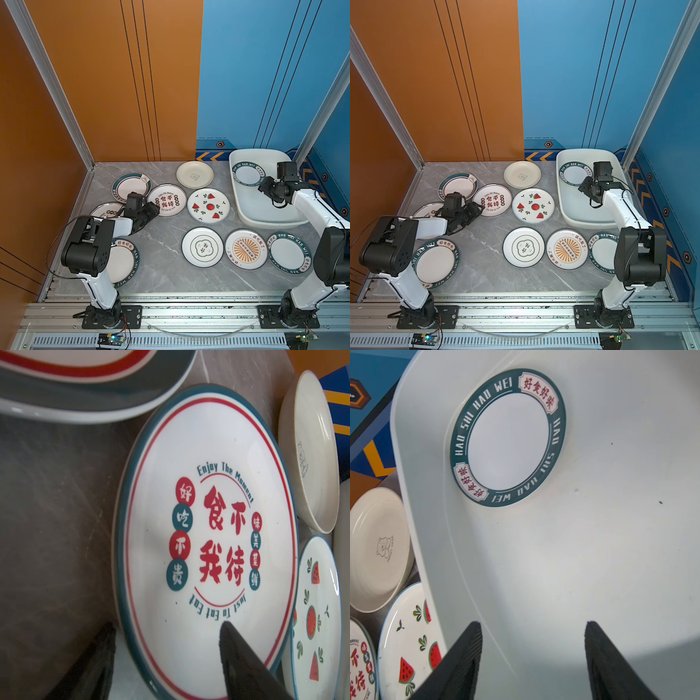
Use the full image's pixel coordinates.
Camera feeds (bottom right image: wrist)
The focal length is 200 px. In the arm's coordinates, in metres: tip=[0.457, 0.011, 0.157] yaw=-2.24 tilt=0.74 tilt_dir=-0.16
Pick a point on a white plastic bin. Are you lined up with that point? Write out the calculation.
White plastic bin: pixel (623, 546)
Where the gripper would land if lowered vertically: (581, 586)
Gap right in the image ≈ 0.045 m
Gap up in the image ≈ 0.041 m
Image right, in the arm's axes = (cos(yaw), sin(yaw)) = (cos(-2.24), sin(-2.24)) = (-0.620, -0.784)
Image up, in the arm's axes = (-sin(yaw), cos(yaw)) = (0.784, -0.620)
Move = gap right · image right + gap up · image up = 0.045 · (-0.620, -0.784) + 0.041 · (0.784, -0.620) = (0.004, -0.061) m
Goal = tip + move = (0.457, 0.011) + (0.004, -0.061) = (0.461, -0.050) m
Distance to move = √(0.004² + (-0.061)²) = 0.061 m
Lined up (within 0.02 m)? 0.061 ≥ 0.02, so no
